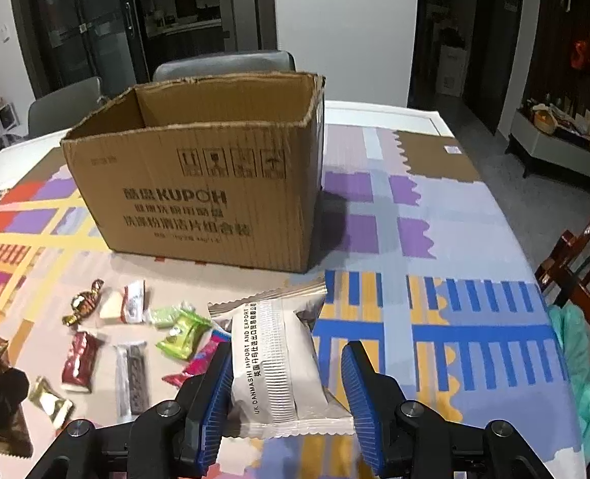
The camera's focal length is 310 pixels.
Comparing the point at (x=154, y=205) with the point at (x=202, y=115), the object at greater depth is the point at (x=202, y=115).
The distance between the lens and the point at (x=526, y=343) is 22.8 centimeters.
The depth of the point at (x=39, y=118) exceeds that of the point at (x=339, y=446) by 57.4 centimeters.
